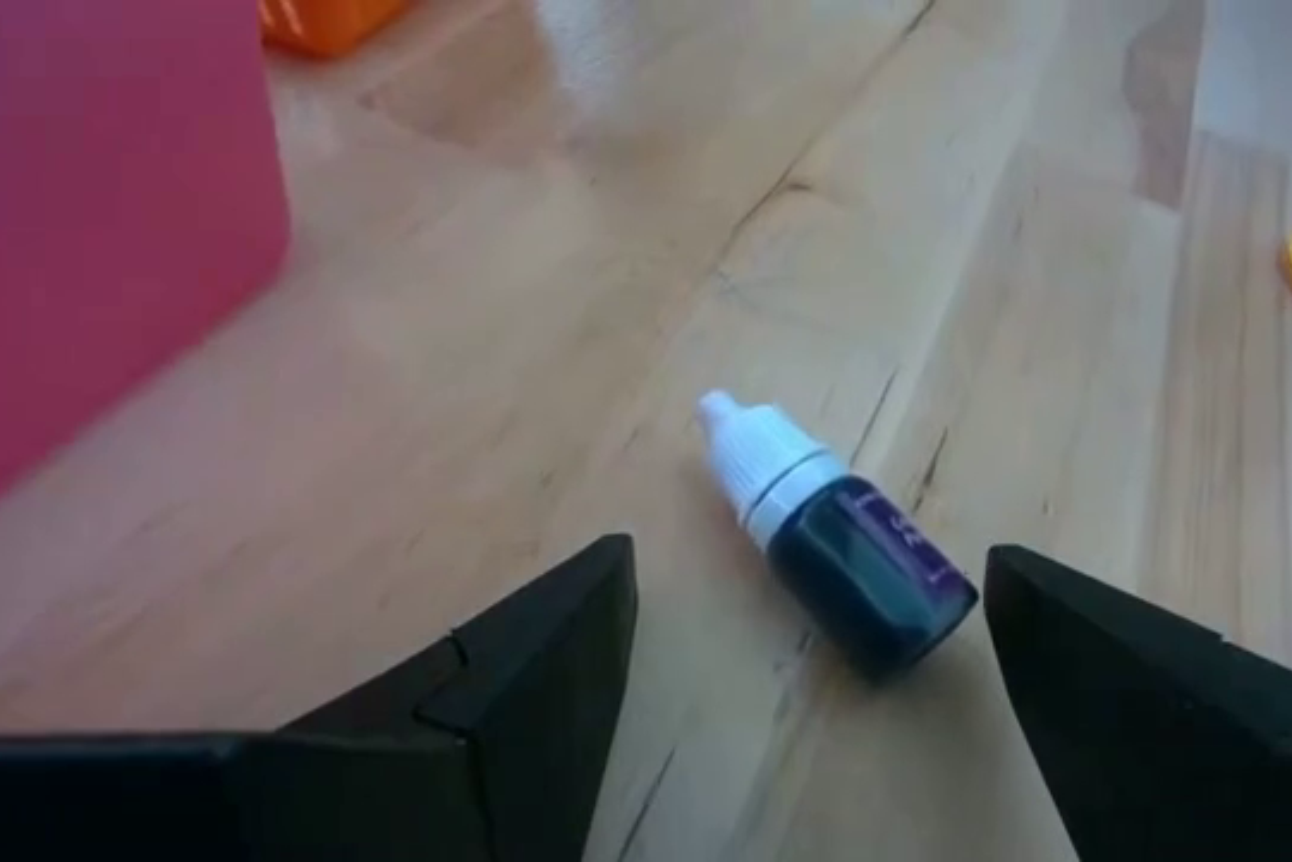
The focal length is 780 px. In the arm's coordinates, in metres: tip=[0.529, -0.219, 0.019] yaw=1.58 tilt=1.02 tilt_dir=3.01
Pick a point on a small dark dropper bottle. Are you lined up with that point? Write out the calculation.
Small dark dropper bottle: at (836, 532)
Where the gripper would land if it went straight down: (812, 573)
Offset right in the picture ≈ 0.001 m
Offset up in the picture ≈ 0.001 m
Picture right, in the arm's axes = (cos(yaw), sin(yaw)) = (cos(1.58), sin(1.58)) = (-0.009, 1.000)
Picture up, in the arm's axes = (-sin(yaw), cos(yaw)) = (-1.000, -0.009)
Move = offset right × picture right + offset up × picture up = 0.001 × (-0.009, 1.000) + 0.001 × (-1.000, -0.009) = (-0.001, 0.001) m
Target = tip + move = (0.529, -0.219) + (-0.001, 0.001) = (0.528, -0.218) m
Length of the move = √((-0.001)² + 0.001²) = 0.001 m
Lined up (within 0.02 m)? 0.001 < 0.02, so yes
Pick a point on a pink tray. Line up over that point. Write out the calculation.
Pink tray: at (89, 219)
Where the gripper would land if it went straight down: (812, 573)
Offset right in the picture ≈ -0.098 m
Offset up in the picture ≈ 0.028 m
Picture right, in the arm's axes = (cos(yaw), sin(yaw)) = (cos(1.58), sin(1.58)) = (-0.009, 1.000)
Picture up, in the arm's axes = (-sin(yaw), cos(yaw)) = (-1.000, -0.009)
Move = offset right × picture right + offset up × picture up = -0.098 × (-0.009, 1.000) + 0.028 × (-1.000, -0.009) = (-0.027, -0.098) m
Target = tip + move = (0.529, -0.219) + (-0.027, -0.098) = (0.502, -0.317) m
Length of the move = √((-0.027)² + (-0.098)²) = 0.102 m
Lined up before moving (within 0.02 m)? 0.102 ≥ 0.02, so no
